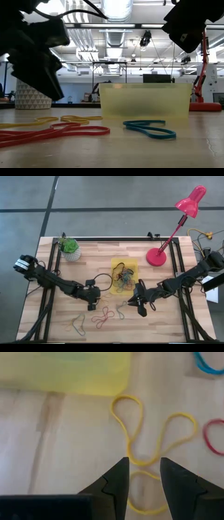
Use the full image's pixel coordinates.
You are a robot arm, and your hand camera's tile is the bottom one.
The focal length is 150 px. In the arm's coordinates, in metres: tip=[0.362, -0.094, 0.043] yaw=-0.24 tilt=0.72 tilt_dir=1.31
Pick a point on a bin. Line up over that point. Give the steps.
Bin: pixel (55, 373)
Spot straight below the gripper: (142, 471)
Error right in the image ≈ -0.097 m
Error up in the image ≈ 0.112 m
Image right, in the arm's axes = (cos(yaw), sin(yaw)) = (cos(-0.24), sin(-0.24)) = (0.971, -0.238)
Image up, in the arm's axes = (-sin(yaw), cos(yaw)) = (0.238, 0.971)
Move = error right × image right + error up × image up = -0.097 × (0.971, -0.238) + 0.112 × (0.238, 0.971) = (-0.068, 0.132) m
Target = tip + move = (0.362, -0.094) + (-0.068, 0.132) = (0.294, 0.038) m
Length of the move = √((-0.068)² + 0.132²) = 0.148 m
Lined up already (within 0.02 m)? 0.148 ≥ 0.02, so no
